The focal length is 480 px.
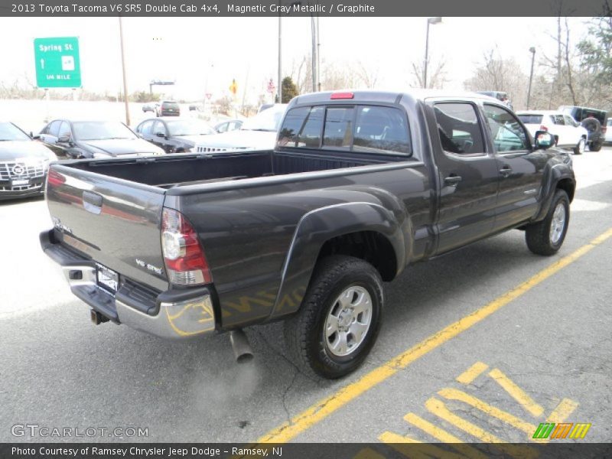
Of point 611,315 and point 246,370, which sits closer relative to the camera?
point 246,370

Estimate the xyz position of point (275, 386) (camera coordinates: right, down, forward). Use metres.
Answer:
(-0.20, 1.03, 3.16)

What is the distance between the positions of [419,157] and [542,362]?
1727 millimetres

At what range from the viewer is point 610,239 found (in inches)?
261

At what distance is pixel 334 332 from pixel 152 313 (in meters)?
1.22

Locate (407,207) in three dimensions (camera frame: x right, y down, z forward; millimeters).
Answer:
(729, -157, 3471)

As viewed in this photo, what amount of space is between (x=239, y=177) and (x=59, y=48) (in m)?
22.4

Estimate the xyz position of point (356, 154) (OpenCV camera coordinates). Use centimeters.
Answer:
(43, -65, 416)

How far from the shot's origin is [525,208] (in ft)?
16.2

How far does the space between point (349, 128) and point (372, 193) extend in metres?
1.19

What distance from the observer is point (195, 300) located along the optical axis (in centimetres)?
241

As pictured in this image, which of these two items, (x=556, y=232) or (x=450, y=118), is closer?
(x=450, y=118)

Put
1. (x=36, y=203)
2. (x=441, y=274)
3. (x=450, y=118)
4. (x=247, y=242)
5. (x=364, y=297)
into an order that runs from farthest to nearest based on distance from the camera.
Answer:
(x=36, y=203) → (x=441, y=274) → (x=450, y=118) → (x=364, y=297) → (x=247, y=242)

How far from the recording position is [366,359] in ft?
11.5

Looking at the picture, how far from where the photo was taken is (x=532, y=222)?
5355 millimetres

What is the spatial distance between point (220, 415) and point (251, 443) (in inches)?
12.6

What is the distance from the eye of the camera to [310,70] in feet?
135

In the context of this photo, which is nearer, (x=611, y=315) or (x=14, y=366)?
(x=14, y=366)

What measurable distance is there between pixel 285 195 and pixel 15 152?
8.50m

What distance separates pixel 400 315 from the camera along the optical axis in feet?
13.9

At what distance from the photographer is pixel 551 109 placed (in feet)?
148

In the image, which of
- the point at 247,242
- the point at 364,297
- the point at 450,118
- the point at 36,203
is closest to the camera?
the point at 247,242

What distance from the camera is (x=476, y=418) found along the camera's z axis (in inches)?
112
